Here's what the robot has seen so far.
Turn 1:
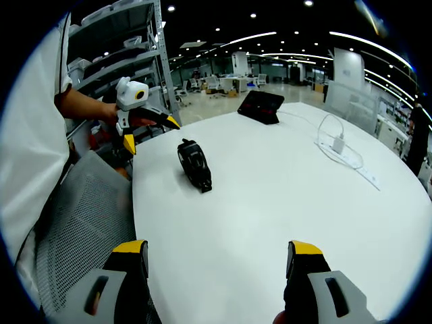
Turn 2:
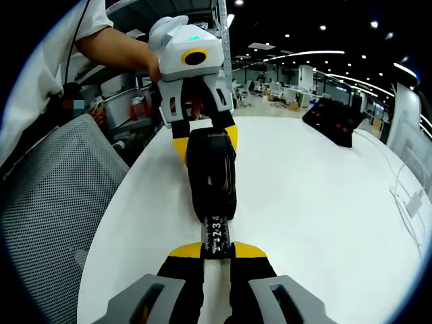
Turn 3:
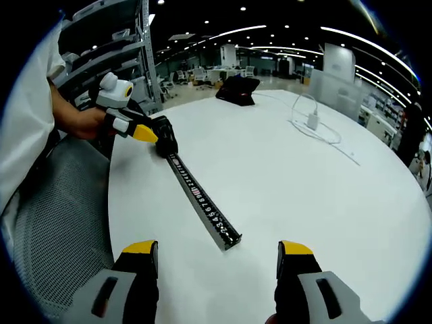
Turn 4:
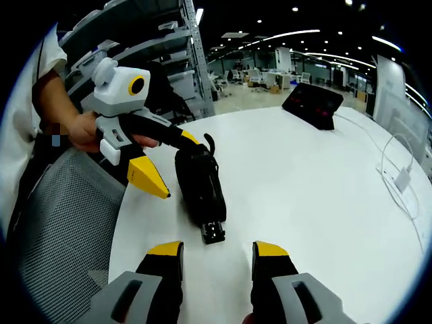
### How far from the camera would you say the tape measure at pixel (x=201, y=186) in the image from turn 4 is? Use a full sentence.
The z-distance from the camera to the tape measure at pixel (x=201, y=186) in the image from turn 4 is 0.157 meters.

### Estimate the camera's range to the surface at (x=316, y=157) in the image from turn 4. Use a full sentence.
Seen from the camera, the surface at (x=316, y=157) in the image from turn 4 lies at a depth of 0.251 meters.

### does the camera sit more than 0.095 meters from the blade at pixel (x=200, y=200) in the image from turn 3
yes

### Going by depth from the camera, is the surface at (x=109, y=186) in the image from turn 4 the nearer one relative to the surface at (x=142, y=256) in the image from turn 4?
no

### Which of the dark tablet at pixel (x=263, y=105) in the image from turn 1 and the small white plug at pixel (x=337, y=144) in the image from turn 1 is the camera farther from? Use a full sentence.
As for the dark tablet at pixel (x=263, y=105) in the image from turn 1 and the small white plug at pixel (x=337, y=144) in the image from turn 1, the farther away is the dark tablet.

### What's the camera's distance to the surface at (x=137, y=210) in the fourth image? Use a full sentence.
The surface at (x=137, y=210) in the fourth image sits 0.215 meters from the camera.

